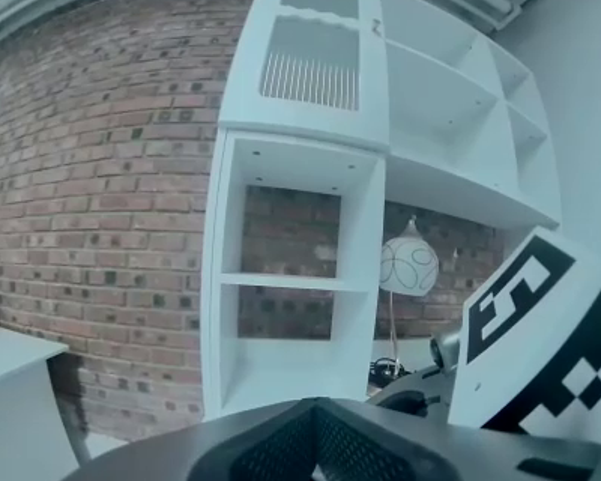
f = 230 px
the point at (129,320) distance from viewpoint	0.583 meters.
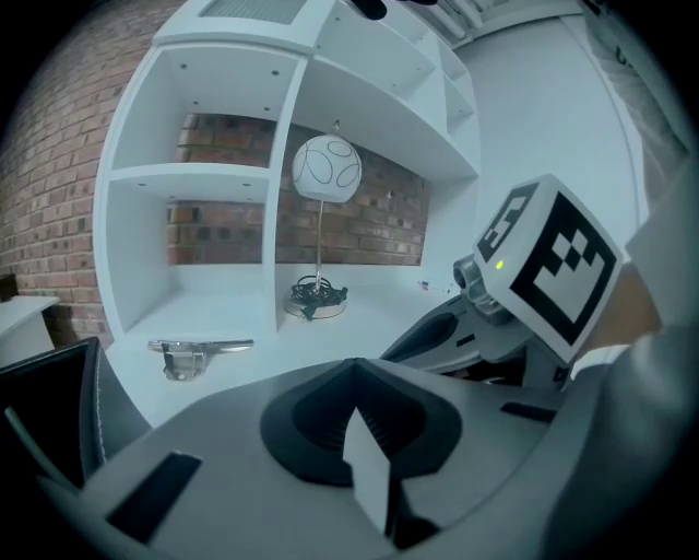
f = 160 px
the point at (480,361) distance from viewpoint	0.073 meters.
